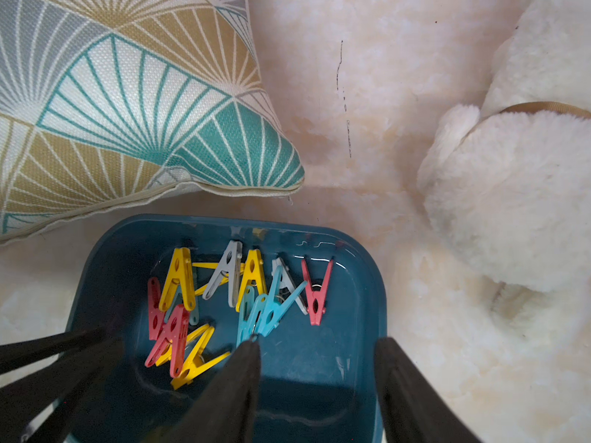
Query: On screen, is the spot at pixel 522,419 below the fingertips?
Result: Yes.
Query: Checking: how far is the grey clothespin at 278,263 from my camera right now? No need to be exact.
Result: Estimated at 24 cm.
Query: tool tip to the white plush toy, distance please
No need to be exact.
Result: The white plush toy is 15 cm away.
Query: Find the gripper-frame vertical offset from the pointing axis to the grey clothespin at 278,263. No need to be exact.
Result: You'd move 6 cm down.
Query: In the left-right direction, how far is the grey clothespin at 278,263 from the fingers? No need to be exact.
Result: My estimate is 4 cm left.
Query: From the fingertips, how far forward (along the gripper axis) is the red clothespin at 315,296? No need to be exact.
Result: Roughly 11 cm ahead of the tips.
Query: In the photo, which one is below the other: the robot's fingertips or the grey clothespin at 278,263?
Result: The robot's fingertips appear below the grey clothespin at 278,263 in the photo.
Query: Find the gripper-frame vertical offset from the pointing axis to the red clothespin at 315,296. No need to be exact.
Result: The gripper should go 8 cm down.
